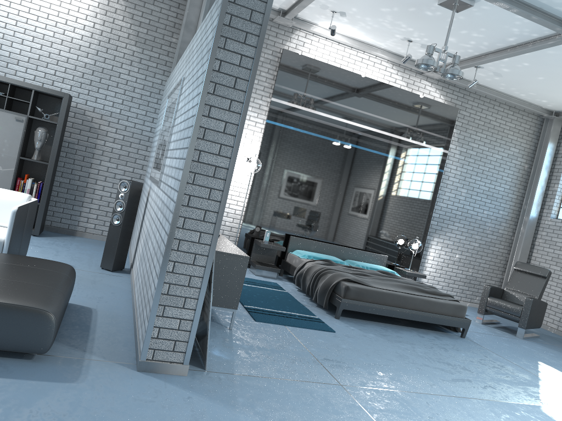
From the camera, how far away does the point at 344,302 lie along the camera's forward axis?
5722mm

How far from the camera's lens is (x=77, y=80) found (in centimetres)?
687

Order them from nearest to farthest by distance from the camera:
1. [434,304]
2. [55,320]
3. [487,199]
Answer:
1. [55,320]
2. [434,304]
3. [487,199]

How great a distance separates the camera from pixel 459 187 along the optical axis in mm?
9048

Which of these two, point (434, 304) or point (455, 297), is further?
point (455, 297)

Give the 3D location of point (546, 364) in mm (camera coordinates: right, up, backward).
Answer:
(3263, -1893, -5984)

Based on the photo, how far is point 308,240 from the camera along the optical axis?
791 cm

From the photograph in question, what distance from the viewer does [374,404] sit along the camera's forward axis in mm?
3440

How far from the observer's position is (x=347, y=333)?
5.21m

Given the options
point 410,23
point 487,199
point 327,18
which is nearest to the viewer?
point 410,23

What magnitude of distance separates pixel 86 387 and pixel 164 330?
564 mm

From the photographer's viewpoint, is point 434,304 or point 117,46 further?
point 117,46

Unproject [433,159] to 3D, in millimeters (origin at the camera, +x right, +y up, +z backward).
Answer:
(2702, 910, -8635)

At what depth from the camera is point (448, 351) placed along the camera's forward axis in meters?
5.48

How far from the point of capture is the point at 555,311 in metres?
8.65

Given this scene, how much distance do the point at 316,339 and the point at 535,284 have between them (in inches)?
193

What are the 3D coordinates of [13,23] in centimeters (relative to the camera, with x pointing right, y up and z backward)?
(-360, 252, -655)

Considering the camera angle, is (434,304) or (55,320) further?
(434,304)

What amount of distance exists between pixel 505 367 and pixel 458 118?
4952 mm

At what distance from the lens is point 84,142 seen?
6983 millimetres

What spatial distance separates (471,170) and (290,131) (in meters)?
3.69

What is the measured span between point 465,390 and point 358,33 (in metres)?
5.50

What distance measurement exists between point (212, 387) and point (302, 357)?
3.80 ft
